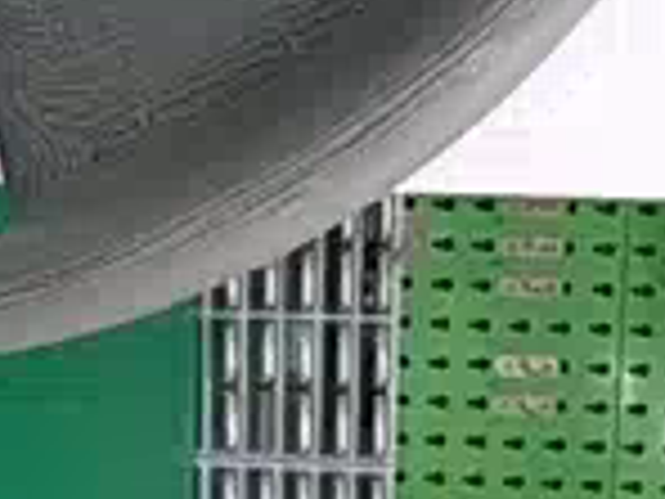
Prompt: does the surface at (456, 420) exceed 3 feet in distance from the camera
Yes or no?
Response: Yes

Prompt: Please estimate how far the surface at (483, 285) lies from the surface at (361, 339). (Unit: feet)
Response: Estimated: 0.7 feet.

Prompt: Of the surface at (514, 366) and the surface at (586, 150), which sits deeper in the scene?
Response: I think the surface at (514, 366).

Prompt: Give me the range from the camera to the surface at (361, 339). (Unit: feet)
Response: Somewhere near 3.5 feet.

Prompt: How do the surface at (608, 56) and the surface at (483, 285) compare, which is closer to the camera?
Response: The closer one is the surface at (608, 56).

